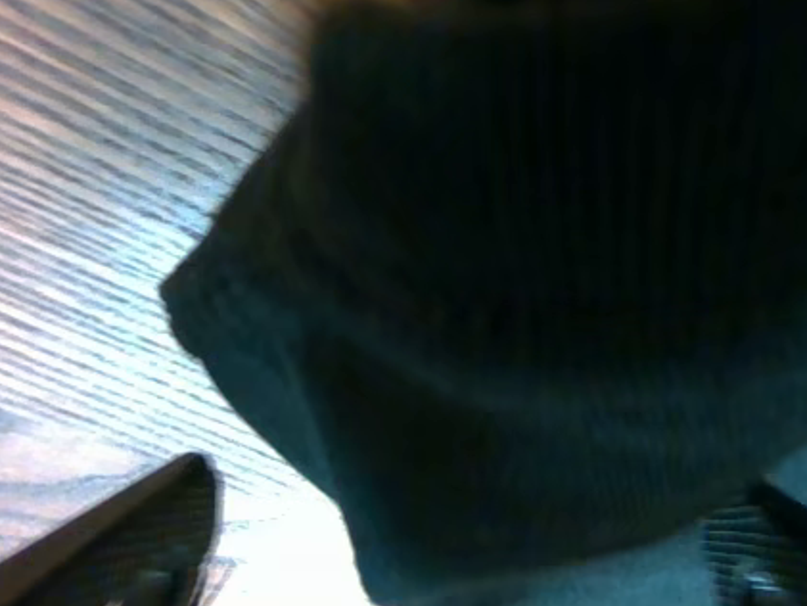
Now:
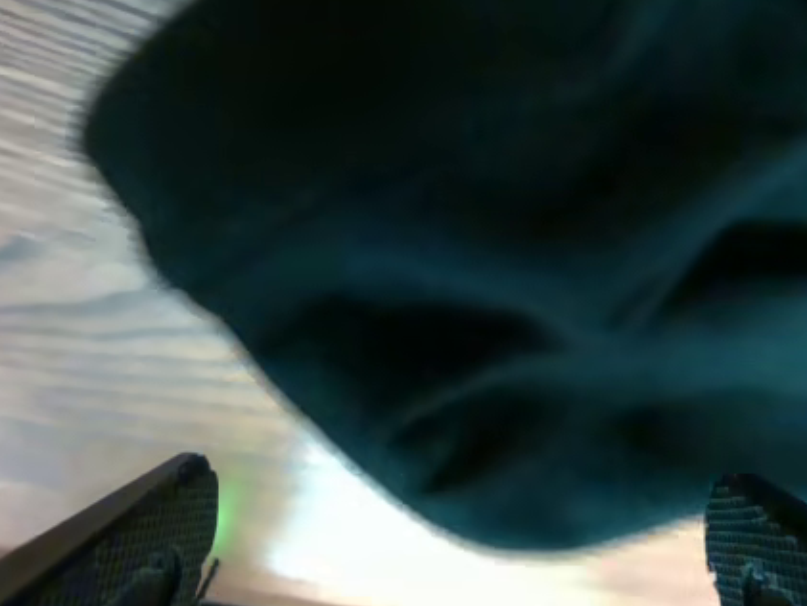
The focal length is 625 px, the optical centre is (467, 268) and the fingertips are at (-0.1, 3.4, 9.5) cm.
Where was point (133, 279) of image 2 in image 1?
[116, 463]
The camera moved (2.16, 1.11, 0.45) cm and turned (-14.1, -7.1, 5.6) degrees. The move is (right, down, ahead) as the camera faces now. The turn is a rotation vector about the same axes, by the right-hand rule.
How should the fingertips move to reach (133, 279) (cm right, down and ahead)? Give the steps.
Same point in image 1: (116, 463)
Lens distortion: small
With the camera's turn undone = (116, 463) rotated by (14.1, 7.1, -5.6) degrees = (237, 323)
Shift in x = 237 - 133 = 104 px
Pixels from centre = 237 - 467 = -230 px
Depth = (focal length × move right - pixels from centre × move ahead) / shift = (625 × 2.16 - (-230) × 0.45) / 104 = (1350 - (-103.5)) / 104 = 1453.5 / 104 = 14.0 cm
Right of the camera = (x - centre x) × depth / focal length = (133 - 467) × 14.0 / 625 = -7.5 cm
Down from the camera = (y - centre y) × depth / focal length = (279 - 268) × 14.0 / 625 = 0.2 cm
Offset = (right, down, depth) - fingertips = (-7.5, 0.2, 14.0) - (-0.1, 3.4, 9.5) = (-7.4, -3.2, 4.5) cm
Is that point where the fingertips would close? no
